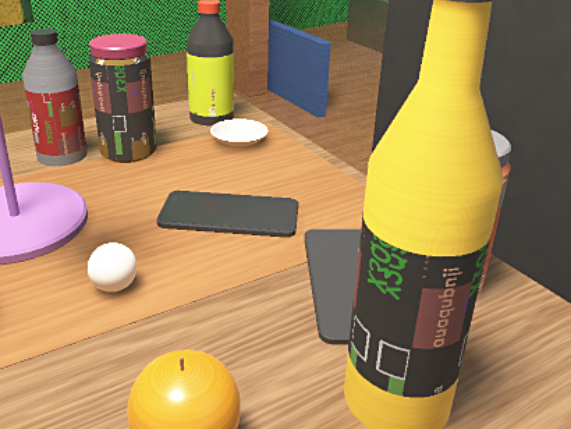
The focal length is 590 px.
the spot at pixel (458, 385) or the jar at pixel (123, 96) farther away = The jar at pixel (123, 96).
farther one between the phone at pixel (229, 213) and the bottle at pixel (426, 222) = The phone.
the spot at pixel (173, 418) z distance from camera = 35 cm.
